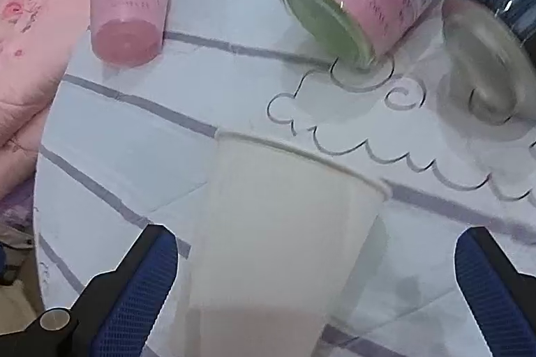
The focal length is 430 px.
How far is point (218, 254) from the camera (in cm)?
13.6
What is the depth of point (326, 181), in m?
0.134
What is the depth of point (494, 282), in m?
0.090
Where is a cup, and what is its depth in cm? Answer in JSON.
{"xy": [273, 264], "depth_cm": 13.3}
